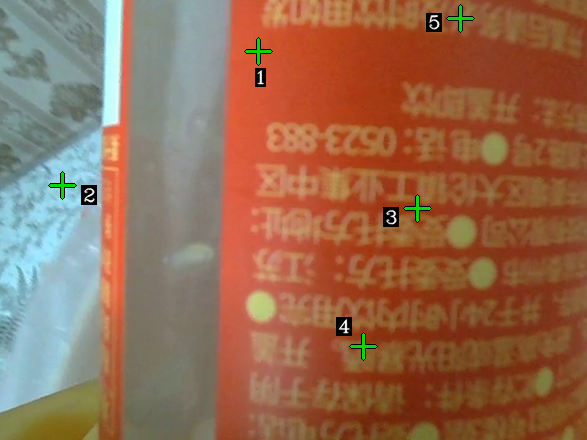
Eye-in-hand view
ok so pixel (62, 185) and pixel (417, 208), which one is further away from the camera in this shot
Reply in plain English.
Between pixel (417, 208) and pixel (62, 185), the one that lies farther from the camera is pixel (62, 185).
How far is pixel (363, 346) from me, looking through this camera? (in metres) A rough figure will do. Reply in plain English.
In camera coordinates, pixel (363, 346) has a depth of 0.05 meters.
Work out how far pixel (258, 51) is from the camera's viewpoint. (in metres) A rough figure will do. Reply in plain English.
Relative to the camera, pixel (258, 51) sits at a depth of 0.05 meters.
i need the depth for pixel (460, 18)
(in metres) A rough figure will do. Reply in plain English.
The range from the camera to pixel (460, 18) is 0.04 meters.
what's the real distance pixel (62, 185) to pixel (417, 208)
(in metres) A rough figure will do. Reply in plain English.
From pixel (62, 185) to pixel (417, 208) it is 0.63 meters.
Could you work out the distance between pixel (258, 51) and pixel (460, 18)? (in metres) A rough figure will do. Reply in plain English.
The direct distance between pixel (258, 51) and pixel (460, 18) works out to 0.02 meters.
